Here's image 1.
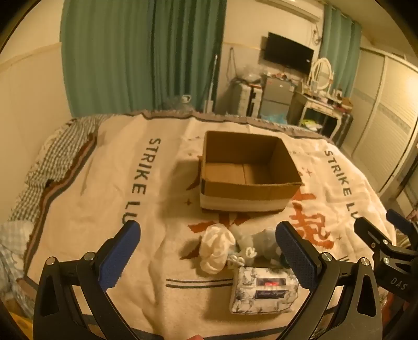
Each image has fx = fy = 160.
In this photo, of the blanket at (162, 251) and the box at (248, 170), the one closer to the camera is the blanket.
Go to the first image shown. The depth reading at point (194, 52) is 163 centimeters.
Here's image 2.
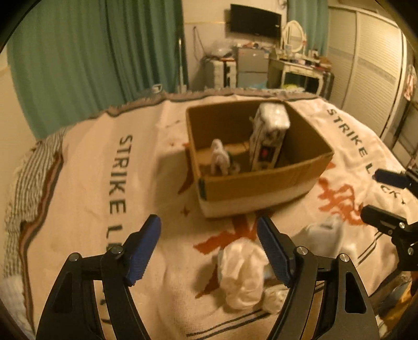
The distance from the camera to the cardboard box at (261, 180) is 18 centimeters.
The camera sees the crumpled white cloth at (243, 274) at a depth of 15 centimeters.
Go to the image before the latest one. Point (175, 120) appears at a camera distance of 62 centimeters.
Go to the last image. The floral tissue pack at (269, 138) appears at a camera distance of 24 centimeters.
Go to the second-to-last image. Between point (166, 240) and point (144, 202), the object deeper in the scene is point (144, 202).
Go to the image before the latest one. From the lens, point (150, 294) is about 21 centimeters away.
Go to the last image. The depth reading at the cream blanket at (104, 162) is 34 centimeters.
